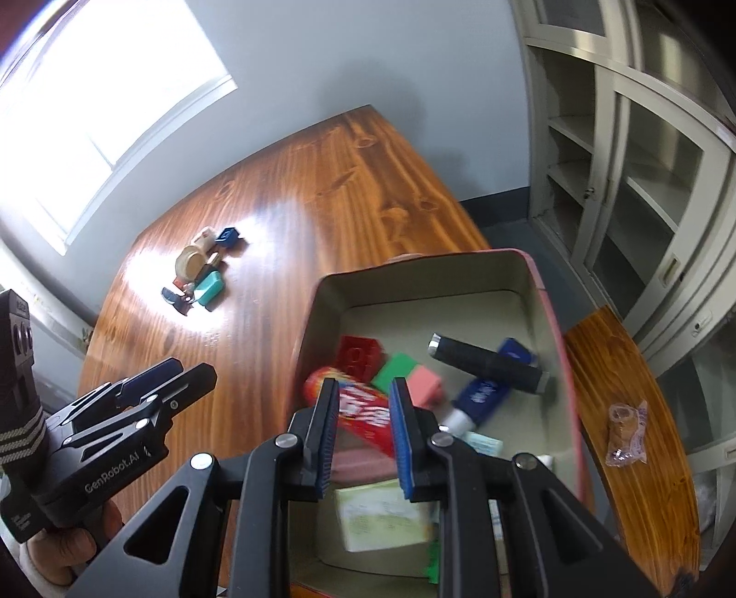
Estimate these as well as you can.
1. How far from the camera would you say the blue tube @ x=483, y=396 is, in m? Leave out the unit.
0.179
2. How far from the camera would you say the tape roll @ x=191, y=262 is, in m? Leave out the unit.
0.392
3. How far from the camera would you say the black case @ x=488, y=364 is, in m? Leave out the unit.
0.172
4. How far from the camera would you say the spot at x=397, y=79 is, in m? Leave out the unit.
0.654
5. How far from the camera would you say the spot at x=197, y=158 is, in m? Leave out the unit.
0.741
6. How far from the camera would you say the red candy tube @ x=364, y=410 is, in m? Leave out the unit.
0.170
